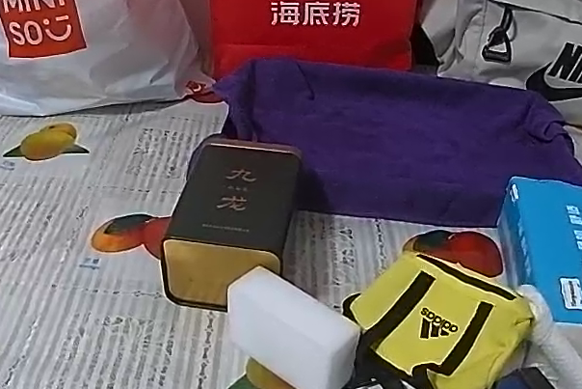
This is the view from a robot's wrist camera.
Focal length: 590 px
is there a purple cloth here

yes

Any idea how wide the dark tin is (cm)?

7.8 cm

Give the pixel coordinates of the yellow pouch.

(441, 329)

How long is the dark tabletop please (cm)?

no dark tabletop in this image

Locate the white sponge block and estimate the distance from the camera (cm).

(295, 332), 33.5 cm

